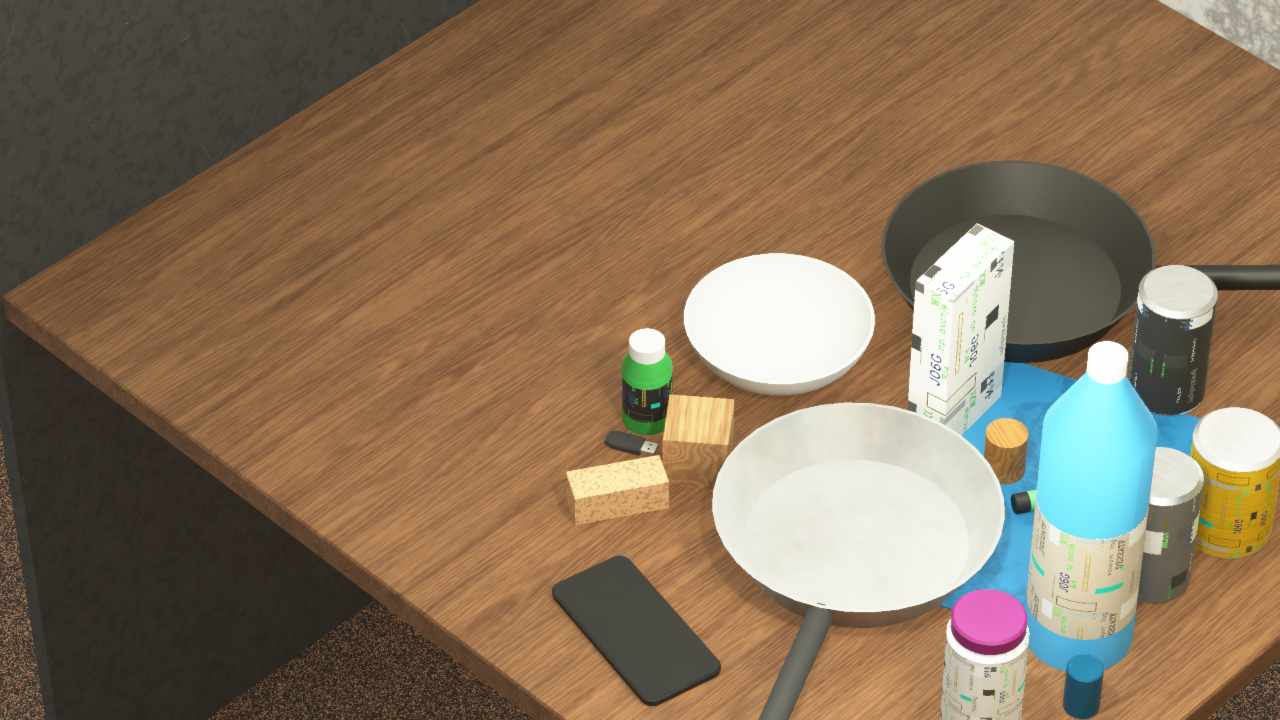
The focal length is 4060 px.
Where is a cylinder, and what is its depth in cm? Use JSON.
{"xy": [1083, 686], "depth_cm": 319.6}
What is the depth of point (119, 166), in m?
3.61
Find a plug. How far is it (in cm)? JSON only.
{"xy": [630, 443], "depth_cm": 343.6}
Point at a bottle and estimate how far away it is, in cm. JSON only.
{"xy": [646, 383], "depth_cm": 341.3}
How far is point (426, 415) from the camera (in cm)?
347.3
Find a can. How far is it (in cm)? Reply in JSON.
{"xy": [1173, 339], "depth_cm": 340.3}
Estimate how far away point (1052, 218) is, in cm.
364.4
